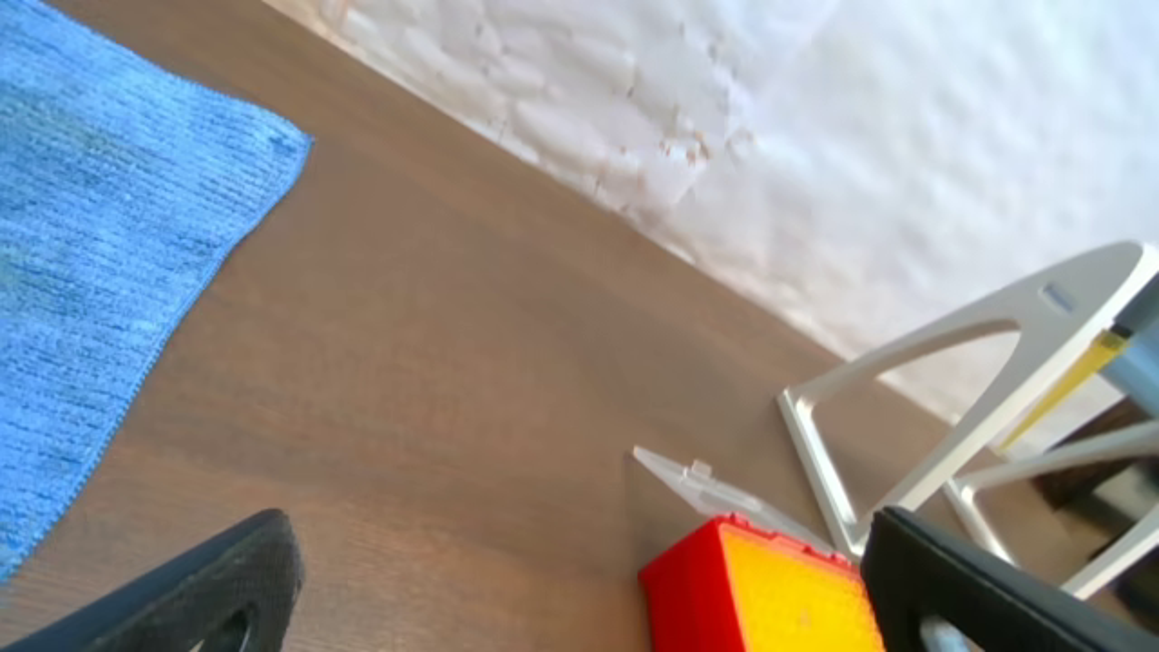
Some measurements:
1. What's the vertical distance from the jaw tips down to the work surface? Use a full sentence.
The fingertips are 6.2 inches off the work surface.
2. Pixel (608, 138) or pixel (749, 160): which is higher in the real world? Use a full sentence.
The one that's higher is pixel (749, 160).
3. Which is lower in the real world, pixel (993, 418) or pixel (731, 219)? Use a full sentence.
Of pixel (993, 418) and pixel (731, 219), pixel (731, 219) is lower.
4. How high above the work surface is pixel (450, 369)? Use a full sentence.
Measured up from the work surface, pixel (450, 369) is at 0.0 inches.
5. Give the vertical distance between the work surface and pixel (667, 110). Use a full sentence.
Measured up from the work surface, pixel (667, 110) is at 4.7 inches.
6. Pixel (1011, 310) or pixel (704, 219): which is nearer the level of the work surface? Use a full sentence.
The one that's lower is pixel (704, 219).
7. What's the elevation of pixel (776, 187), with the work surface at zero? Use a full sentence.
Relative to the work surface, the height of pixel (776, 187) is 4.8 inches.
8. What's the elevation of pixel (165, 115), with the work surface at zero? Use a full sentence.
Relative to the work surface, the height of pixel (165, 115) is 0.0 inches.
